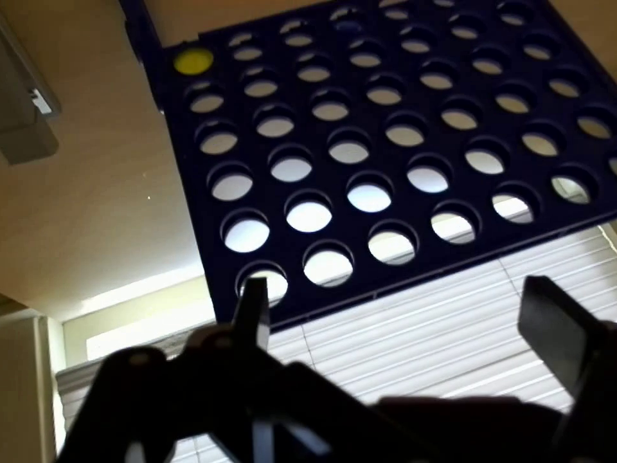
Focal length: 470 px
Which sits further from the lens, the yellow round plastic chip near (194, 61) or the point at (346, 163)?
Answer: yellow round plastic chip near (194, 61)
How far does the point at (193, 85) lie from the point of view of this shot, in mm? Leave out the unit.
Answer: 295
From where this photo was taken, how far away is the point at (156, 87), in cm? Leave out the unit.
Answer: 29.7
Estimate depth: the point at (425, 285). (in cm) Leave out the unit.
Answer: 72.3
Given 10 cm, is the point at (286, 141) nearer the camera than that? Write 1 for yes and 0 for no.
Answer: 0
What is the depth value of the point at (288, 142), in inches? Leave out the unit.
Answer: 10.6
